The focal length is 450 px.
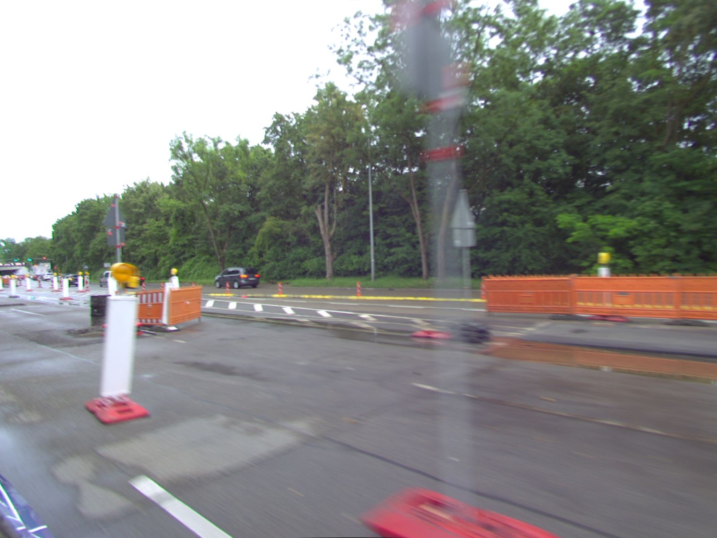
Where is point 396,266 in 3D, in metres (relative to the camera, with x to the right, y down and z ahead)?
(2.81, -0.16, 33.10)

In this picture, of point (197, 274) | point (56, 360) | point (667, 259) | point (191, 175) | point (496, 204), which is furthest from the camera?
point (197, 274)

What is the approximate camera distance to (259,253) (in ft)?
134

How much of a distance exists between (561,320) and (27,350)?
12119 millimetres

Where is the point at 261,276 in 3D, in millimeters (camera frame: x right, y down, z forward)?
(-7634, 621, 35310)

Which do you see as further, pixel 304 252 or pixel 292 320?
pixel 304 252

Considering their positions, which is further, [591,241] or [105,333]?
[591,241]

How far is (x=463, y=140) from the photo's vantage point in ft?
6.86

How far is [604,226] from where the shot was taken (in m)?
21.1

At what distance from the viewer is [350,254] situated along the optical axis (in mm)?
33688

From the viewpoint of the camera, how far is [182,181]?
49337 mm

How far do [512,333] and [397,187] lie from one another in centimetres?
1846

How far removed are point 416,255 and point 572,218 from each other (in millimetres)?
10202

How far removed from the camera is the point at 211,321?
14.4m

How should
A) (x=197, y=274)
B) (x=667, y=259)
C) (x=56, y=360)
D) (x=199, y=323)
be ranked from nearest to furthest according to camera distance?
(x=56, y=360) < (x=199, y=323) < (x=667, y=259) < (x=197, y=274)

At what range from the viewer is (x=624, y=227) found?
21.4 m

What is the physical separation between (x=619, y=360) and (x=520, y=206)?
593 inches

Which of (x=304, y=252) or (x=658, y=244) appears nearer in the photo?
(x=658, y=244)

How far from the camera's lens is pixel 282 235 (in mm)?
38266

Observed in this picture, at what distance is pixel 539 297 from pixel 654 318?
97.4 inches

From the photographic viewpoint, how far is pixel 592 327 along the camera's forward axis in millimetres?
9758

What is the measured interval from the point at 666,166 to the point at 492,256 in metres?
9.51

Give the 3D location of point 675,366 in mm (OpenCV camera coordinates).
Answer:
(7017, 2105, 9963)
